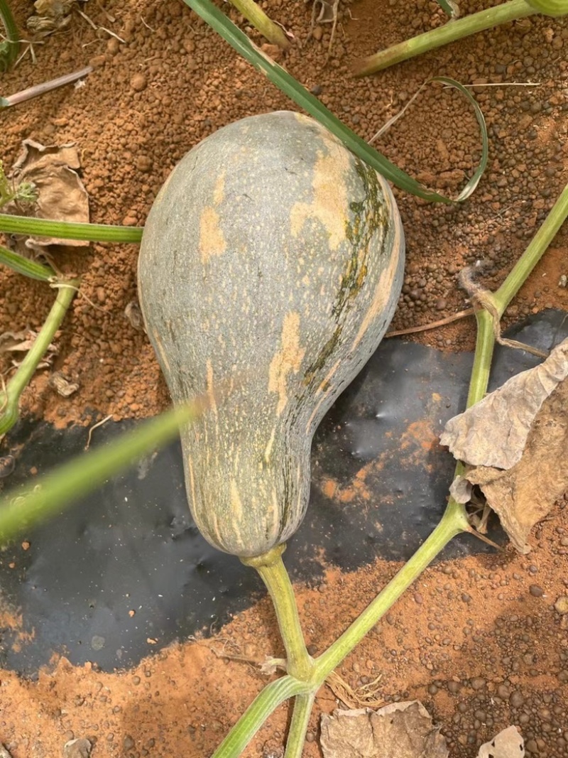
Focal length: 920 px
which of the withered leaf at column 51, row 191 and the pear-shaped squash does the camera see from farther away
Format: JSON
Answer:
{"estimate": "withered leaf"}
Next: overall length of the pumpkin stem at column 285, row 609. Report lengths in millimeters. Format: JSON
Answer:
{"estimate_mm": 82}
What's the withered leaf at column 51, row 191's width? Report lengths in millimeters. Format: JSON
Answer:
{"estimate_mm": 57}
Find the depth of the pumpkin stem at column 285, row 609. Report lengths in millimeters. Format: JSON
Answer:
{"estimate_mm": 560}
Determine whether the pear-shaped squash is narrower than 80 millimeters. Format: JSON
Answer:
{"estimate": false}
